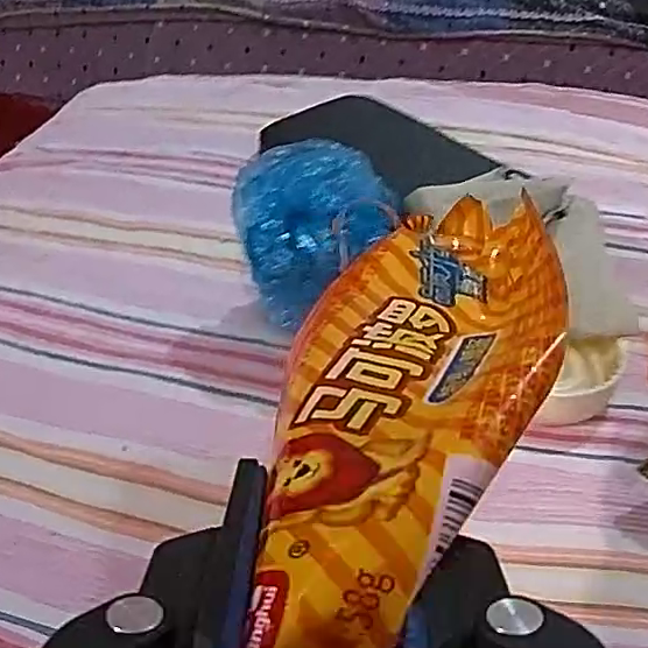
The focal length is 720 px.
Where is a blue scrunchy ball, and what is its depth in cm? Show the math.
Pixel: (311, 206)
Edges: (249, 268), (361, 153)
Apparent size = √((361 − 249)² + (268 − 153)²) = 161 px
True size ≈ 5.7 cm
Depth = focal length × true size / apparent size = 720 × 5.7 / 161 = 25.5 cm
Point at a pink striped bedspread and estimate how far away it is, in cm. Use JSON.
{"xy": [46, 386], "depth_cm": 24.6}
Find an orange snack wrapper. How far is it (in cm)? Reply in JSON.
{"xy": [428, 354], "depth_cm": 10.4}
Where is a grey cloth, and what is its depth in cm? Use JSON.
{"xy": [597, 307], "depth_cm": 25.4}
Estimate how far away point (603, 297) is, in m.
0.26
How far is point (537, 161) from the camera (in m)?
0.38
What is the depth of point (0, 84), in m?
1.01
